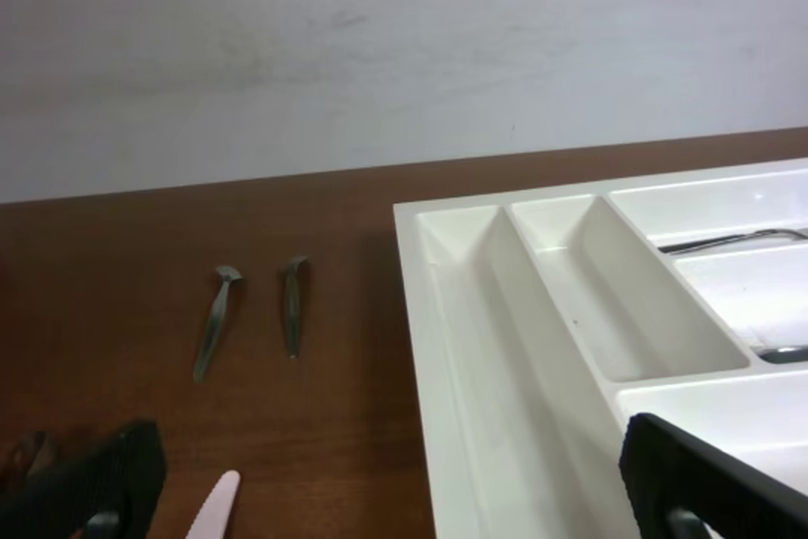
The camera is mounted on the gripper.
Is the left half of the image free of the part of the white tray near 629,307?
Yes.

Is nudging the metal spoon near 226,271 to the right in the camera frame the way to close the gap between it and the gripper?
Yes.

